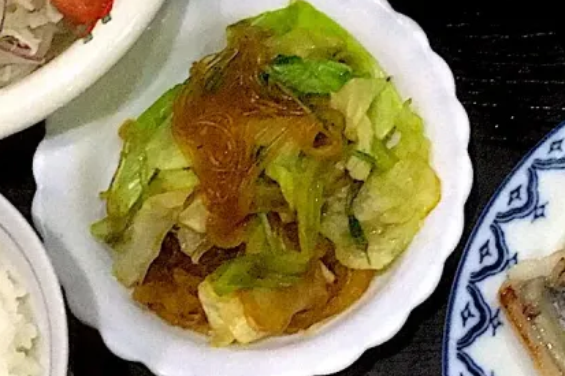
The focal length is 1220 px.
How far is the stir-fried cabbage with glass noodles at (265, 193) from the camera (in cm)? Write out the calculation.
Endpoints: (140, 305), (389, 75)
Actual size ≈ 11.3 cm
Size in the image = √((389 - 140)² + (305 - 75)²) = 339 px
Distance from the camera = focal length · actual size / size in the image = 1220 · 11.3 / 339 = 40.7 cm
